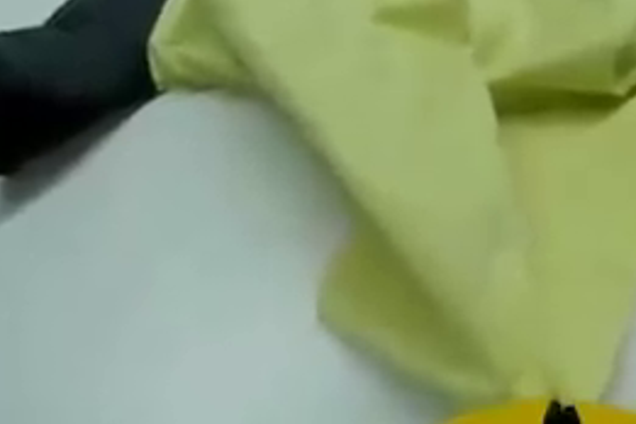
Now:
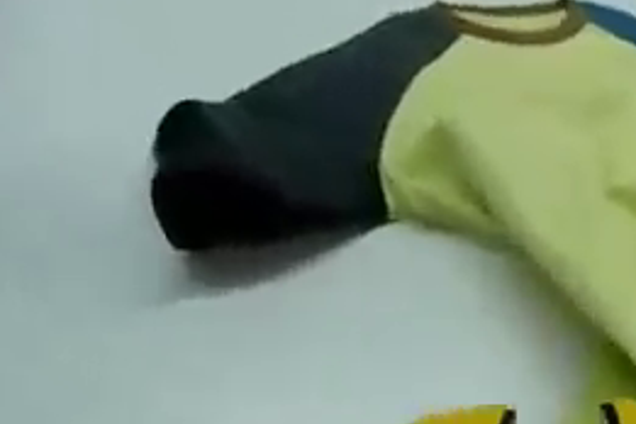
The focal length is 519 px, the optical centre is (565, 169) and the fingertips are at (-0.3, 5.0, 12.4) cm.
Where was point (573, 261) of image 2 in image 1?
[310, 95]
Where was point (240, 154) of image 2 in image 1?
[12, 68]
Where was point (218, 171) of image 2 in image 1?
out of view
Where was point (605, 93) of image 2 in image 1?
out of view
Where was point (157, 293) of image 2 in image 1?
out of view
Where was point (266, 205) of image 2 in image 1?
[39, 108]
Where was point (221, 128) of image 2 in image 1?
[0, 50]
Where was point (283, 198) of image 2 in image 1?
[55, 98]
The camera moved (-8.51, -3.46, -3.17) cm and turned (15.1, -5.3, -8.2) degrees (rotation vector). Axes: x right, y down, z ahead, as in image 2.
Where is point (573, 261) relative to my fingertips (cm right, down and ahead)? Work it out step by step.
Same point in image 1: (310, 95)
Lens distortion: too large to triangulate
Depth ≈ 21.5 cm
Right of the camera = (x − centre x) × depth / focal length = (573 − 565) × 21.5 / 519 = 0.3 cm
Down from the camera = (y − centre y) × depth / focal length = (261 − 169) × 21.5 / 519 = 3.8 cm
From the fingertips = (right, down, depth) − fingertips = (0.3, 3.8, 21.5) − (-0.3, 5.0, 12.4) = (0.6, -1.2, 9.1) cm
Would the fingertips close on that exact spot? no
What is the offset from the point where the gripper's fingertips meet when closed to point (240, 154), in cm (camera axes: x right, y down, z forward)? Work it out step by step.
Same point in image 1: (12, 68)
Lens distortion: too large to triangulate
Depth ≈ 18.1 cm
Right of the camera ≈ -13.3 cm
Down from the camera ≈ -0.6 cm
From the fingertips = (right, down, depth) − fingertips = (-13.3, -0.6, 18.1) − (-0.3, 5.0, 12.4) = (-13.0, -5.6, 5.7) cm
Would the fingertips close on that exact spot? no
